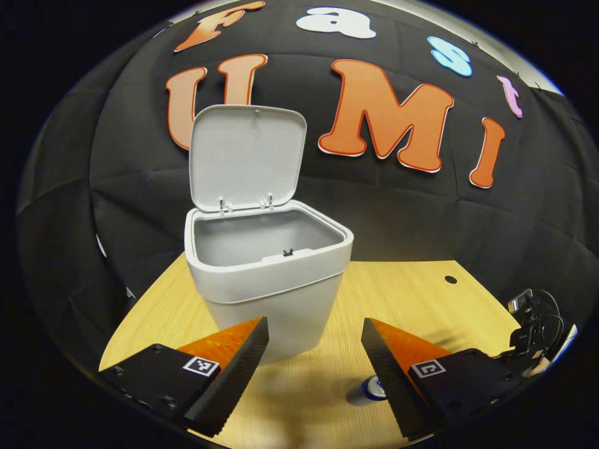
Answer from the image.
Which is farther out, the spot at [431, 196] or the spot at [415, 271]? The spot at [415, 271] is further.
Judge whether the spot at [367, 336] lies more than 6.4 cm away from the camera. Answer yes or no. Yes.
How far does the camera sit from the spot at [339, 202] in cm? It's 53.8 cm away.
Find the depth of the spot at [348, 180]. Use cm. 50.0 cm or so.
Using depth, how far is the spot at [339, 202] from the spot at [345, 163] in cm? Best guess: 12.5 cm.
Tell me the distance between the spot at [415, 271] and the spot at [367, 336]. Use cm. Close to 62.4 cm.
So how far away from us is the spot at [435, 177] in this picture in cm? Approximately 48.3 cm.
